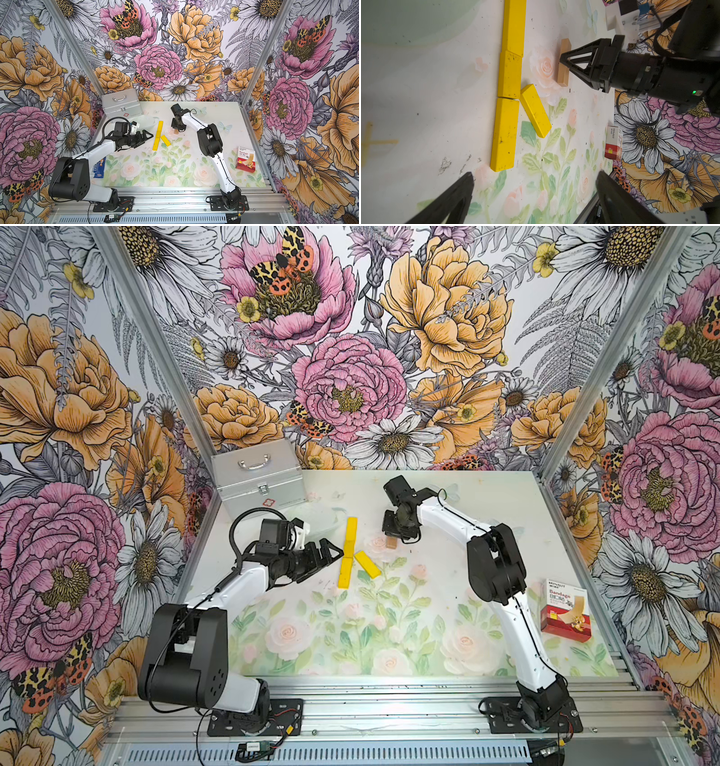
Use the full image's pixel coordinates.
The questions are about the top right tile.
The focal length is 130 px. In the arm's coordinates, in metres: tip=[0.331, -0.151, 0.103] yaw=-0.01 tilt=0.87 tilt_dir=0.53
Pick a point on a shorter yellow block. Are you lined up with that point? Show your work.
Shorter yellow block: at (535, 110)
Going straight down, the gripper lands at: (485, 147)
Offset right in the image ≈ 0.080 m
Offset up in the image ≈ 0.040 m
Image right, in the arm's axes = (cos(yaw), sin(yaw)) = (cos(-0.01), sin(-0.01)) = (1.000, -0.010)
Image up, in the arm's axes = (-sin(yaw), cos(yaw)) = (0.010, 1.000)
Move = offset right × image right + offset up × image up = 0.080 × (1.000, -0.010) + 0.040 × (0.010, 1.000) = (0.080, 0.039) m
Goal = tip + move = (0.331, -0.151) + (0.080, 0.039) = (0.411, -0.112) m
Distance to move = √(0.080² + 0.039²) = 0.089 m
Lined up (within 0.02 m)? 0.089 ≥ 0.02, so no
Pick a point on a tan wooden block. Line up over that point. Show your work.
Tan wooden block: at (563, 76)
Going straight down, the gripper lands at: (485, 147)
Offset right in the image ≈ 0.165 m
Offset up in the image ≈ 0.103 m
Image right, in the arm's axes = (cos(yaw), sin(yaw)) = (cos(-0.01), sin(-0.01)) = (1.000, -0.010)
Image up, in the arm's axes = (-sin(yaw), cos(yaw)) = (0.010, 1.000)
Move = offset right × image right + offset up × image up = 0.165 × (1.000, -0.010) + 0.103 × (0.010, 1.000) = (0.166, 0.101) m
Goal = tip + move = (0.331, -0.151) + (0.166, 0.101) = (0.497, -0.050) m
Distance to move = √(0.166² + 0.101²) = 0.194 m
Lined up already (within 0.02 m)? 0.194 ≥ 0.02, so no
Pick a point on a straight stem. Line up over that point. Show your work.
Straight stem: at (509, 74)
Going straight down, the gripper lands at: (485, 147)
Offset right in the image ≈ 0.031 m
Offset up in the image ≈ 0.088 m
Image right, in the arm's axes = (cos(yaw), sin(yaw)) = (cos(-0.01), sin(-0.01)) = (1.000, -0.010)
Image up, in the arm's axes = (-sin(yaw), cos(yaw)) = (0.010, 1.000)
Move = offset right × image right + offset up × image up = 0.031 × (1.000, -0.010) + 0.088 × (0.010, 1.000) = (0.032, 0.088) m
Goal = tip + move = (0.331, -0.151) + (0.032, 0.088) = (0.363, -0.063) m
Distance to move = √(0.032² + 0.088²) = 0.094 m
Lined up already (within 0.02 m)? 0.094 ≥ 0.02, so no
